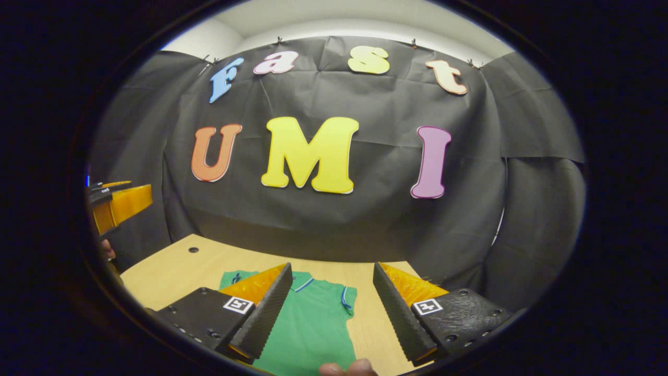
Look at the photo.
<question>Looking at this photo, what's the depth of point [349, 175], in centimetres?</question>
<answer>Around 57.4 cm.</answer>
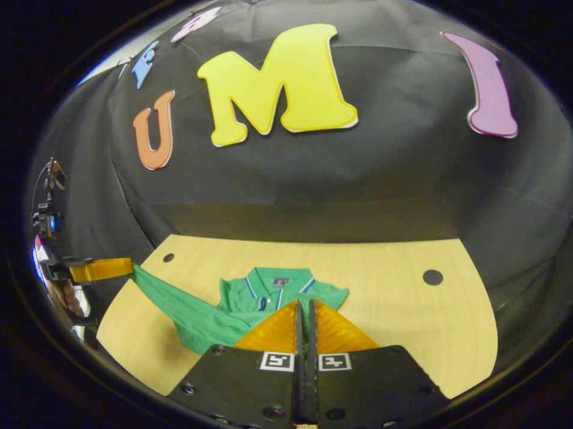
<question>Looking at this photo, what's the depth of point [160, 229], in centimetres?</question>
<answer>Around 76.6 cm.</answer>
